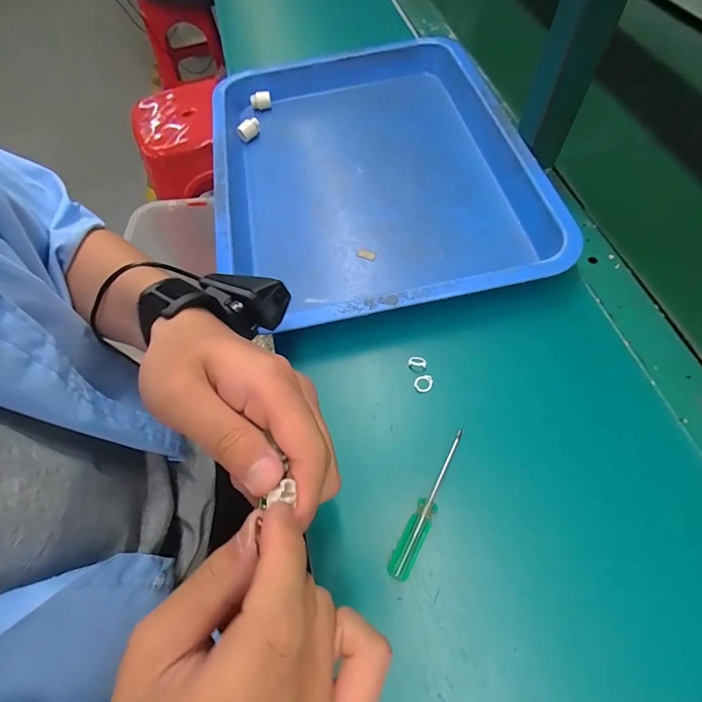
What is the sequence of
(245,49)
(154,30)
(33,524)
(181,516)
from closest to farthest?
(33,524)
(181,516)
(245,49)
(154,30)

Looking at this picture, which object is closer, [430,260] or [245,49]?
[430,260]

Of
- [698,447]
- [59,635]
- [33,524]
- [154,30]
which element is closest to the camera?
[33,524]

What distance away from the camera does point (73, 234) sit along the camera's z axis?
31.4cm

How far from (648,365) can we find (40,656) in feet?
1.575

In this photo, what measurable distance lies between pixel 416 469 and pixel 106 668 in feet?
0.951

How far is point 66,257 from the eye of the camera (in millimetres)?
311

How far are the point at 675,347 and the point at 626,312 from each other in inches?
1.90

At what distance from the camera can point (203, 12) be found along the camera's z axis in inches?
63.99

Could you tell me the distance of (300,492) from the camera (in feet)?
0.546

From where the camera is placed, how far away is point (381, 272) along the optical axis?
1.338 ft

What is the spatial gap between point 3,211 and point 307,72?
1.527ft

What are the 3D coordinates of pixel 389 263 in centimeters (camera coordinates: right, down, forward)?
(4.0, -9.1, 41.1)

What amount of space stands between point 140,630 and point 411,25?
86.1 cm

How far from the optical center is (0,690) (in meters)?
0.211

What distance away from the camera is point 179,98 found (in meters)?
1.270

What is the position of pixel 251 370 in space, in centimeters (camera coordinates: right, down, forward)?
(-4.5, 0.9, 17.8)

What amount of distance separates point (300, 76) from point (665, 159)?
495 millimetres

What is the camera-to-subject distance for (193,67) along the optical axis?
6.315 ft

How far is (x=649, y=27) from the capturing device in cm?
64.5

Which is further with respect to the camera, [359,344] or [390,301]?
[359,344]

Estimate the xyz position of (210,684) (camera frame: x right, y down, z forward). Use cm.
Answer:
(-3.9, 9.3, 11.1)

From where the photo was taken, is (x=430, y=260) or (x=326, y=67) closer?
(x=430, y=260)
